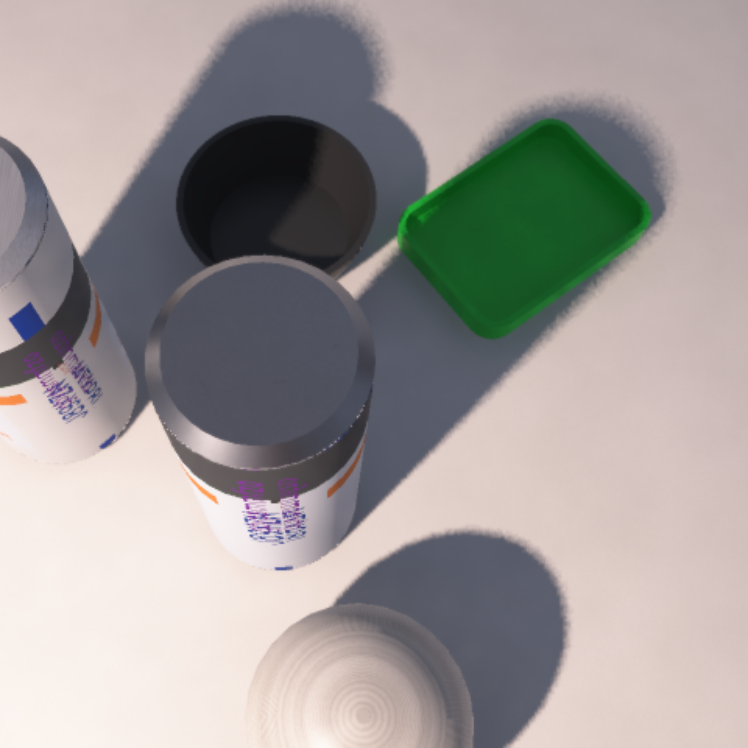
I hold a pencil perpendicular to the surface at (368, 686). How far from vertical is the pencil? 11°
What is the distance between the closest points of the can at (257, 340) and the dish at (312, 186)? 4.1cm
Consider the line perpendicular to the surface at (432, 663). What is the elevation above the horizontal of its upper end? 41°
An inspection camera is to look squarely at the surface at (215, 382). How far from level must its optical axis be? 90°
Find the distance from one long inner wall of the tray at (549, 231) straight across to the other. 5.6cm
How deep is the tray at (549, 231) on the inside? 0.8cm
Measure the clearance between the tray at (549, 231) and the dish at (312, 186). 1.4cm
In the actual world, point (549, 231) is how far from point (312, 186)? 9.5cm
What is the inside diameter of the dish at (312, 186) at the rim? 6.8cm
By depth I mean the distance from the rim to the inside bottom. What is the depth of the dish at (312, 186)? 2.6cm
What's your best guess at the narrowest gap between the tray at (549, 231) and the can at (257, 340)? 7.0cm
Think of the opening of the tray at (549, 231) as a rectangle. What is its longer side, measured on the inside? 7.9cm
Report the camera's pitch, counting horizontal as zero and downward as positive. 68°
